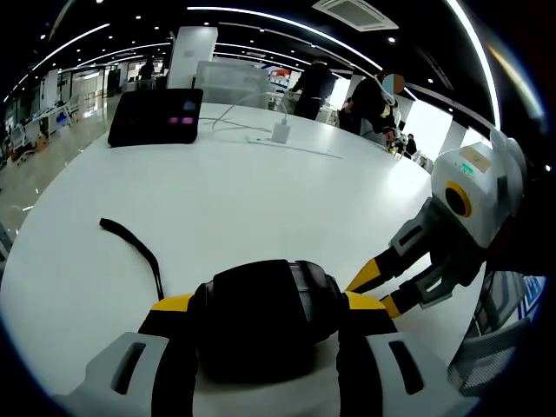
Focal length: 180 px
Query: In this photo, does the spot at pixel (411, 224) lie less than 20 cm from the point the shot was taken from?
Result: Yep
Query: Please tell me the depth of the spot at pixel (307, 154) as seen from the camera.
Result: About 48.3 cm
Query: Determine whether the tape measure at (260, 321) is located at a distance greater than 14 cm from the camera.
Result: Nope
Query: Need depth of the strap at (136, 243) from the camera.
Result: About 14.5 cm
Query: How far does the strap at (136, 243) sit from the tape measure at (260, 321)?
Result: About 15.2 cm
